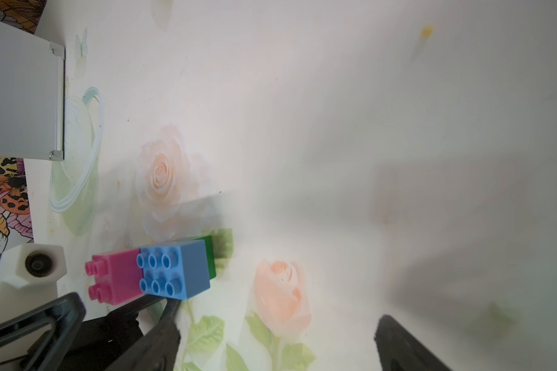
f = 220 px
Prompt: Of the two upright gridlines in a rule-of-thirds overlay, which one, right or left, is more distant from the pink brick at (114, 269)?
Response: Right

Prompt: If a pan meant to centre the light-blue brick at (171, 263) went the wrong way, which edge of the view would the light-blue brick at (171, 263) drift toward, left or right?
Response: Left

